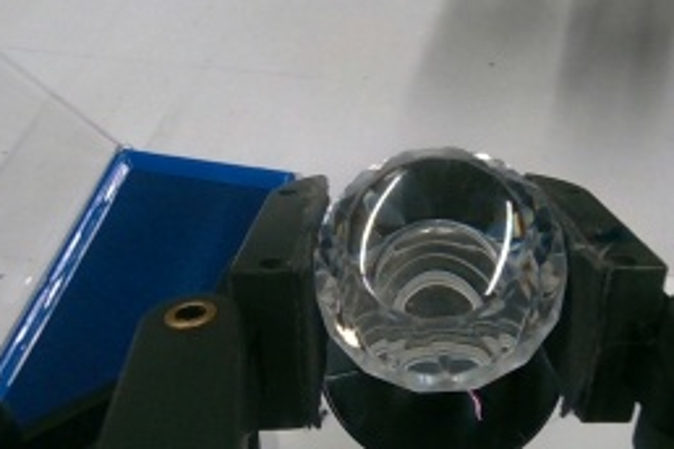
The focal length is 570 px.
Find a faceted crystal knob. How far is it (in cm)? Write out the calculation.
Position in the image: (442, 259)
Edge pixels: (441, 150), (441, 390)
Size in pixels = 390 - 150 = 240 px
Physical size ≈ 4.1 cm
Depth = focal length · physical size / size in pixels = 570 · 4.1 / 240 = 9.7 cm
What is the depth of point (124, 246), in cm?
22.0
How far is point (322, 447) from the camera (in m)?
0.190
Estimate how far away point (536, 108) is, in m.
0.244
